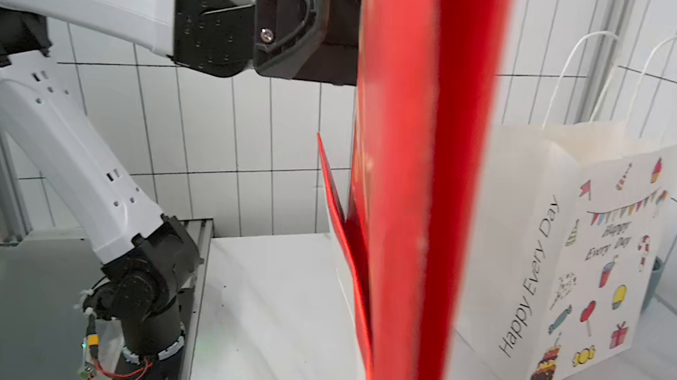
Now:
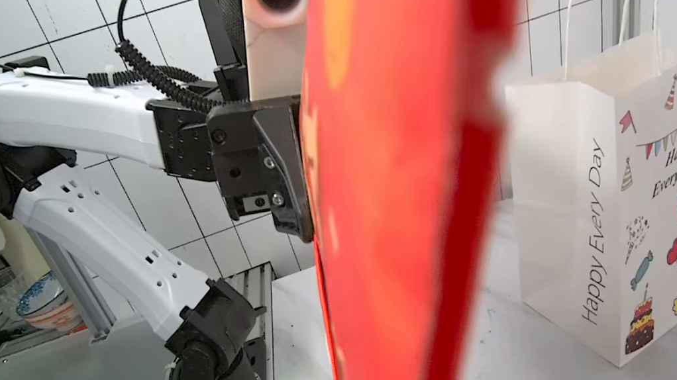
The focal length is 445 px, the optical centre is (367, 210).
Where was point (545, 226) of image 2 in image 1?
[489, 258]
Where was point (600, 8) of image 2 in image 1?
[573, 87]
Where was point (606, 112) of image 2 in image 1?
[571, 175]
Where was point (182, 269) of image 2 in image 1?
[139, 196]
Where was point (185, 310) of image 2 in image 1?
[137, 237]
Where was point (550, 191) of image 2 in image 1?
[503, 229]
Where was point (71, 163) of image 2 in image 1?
[45, 53]
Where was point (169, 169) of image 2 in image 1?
moved
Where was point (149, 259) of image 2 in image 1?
[109, 176]
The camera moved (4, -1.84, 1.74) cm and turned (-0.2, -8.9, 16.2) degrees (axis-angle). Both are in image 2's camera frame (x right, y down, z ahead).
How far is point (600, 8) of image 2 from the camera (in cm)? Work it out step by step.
Match in image 1: (573, 87)
Lens distortion: small, but non-square pixels can throw off triangulation
Estimated depth ≈ 75.9 cm
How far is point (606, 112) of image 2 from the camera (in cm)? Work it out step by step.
Match in image 1: (571, 175)
Lens distortion: small, but non-square pixels can throw off triangulation
Estimated depth ≈ 36.8 cm
